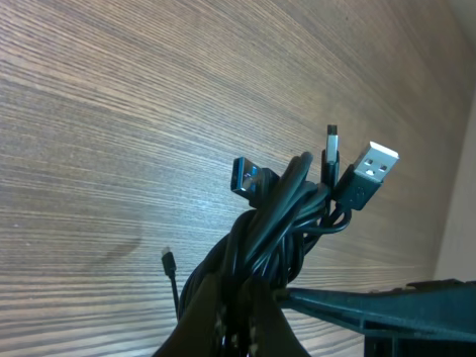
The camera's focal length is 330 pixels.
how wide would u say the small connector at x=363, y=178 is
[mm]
16 mm
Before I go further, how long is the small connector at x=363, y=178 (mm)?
30 mm
